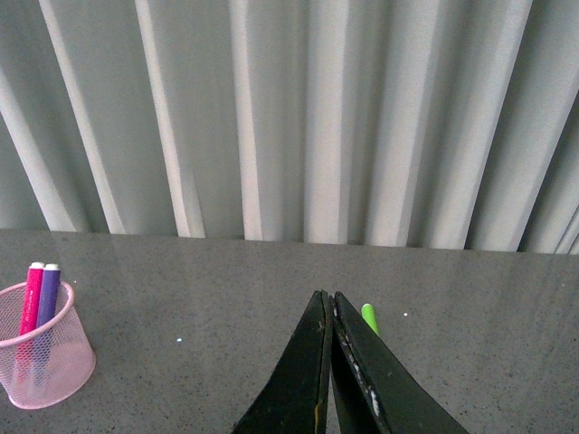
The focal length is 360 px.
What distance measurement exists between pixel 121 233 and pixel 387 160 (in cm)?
49.0

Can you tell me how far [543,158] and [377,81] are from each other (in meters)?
0.266

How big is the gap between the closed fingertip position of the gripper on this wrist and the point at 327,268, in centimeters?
47.7

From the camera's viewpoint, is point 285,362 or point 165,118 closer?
point 285,362

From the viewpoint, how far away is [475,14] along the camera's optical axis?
0.467 m

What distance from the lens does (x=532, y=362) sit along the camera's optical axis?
409 millimetres

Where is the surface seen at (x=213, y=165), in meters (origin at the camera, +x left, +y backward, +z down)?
(0.131, -0.619, -0.096)

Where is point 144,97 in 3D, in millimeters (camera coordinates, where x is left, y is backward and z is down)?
(234, -574, -200)

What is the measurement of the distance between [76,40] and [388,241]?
563 mm

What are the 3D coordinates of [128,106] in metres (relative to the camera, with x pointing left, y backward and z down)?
(0.256, -0.565, -0.182)

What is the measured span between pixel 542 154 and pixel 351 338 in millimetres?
577

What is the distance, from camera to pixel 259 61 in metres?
0.493

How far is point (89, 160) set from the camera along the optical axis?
581 millimetres

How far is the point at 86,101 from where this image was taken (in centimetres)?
52.3

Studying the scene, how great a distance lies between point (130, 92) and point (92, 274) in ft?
0.952

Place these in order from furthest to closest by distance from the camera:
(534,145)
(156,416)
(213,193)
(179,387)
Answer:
(213,193)
(534,145)
(179,387)
(156,416)

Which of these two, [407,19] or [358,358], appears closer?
[358,358]

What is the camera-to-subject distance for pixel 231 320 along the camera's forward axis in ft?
1.542

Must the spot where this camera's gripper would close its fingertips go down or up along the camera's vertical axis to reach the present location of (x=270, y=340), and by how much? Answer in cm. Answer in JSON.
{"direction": "down", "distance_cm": 12.2}

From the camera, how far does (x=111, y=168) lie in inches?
23.27

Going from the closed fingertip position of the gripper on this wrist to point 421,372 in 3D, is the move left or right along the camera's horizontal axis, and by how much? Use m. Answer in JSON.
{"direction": "right", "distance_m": 0.137}

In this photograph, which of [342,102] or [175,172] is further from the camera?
[175,172]

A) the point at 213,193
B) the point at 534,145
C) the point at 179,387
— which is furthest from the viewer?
the point at 213,193

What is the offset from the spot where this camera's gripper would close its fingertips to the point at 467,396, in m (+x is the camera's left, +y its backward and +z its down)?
(-0.176, -0.270, 0.159)

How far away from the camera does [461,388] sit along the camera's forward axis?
37.9cm

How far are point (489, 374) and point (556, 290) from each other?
0.745 feet

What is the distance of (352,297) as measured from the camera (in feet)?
1.668
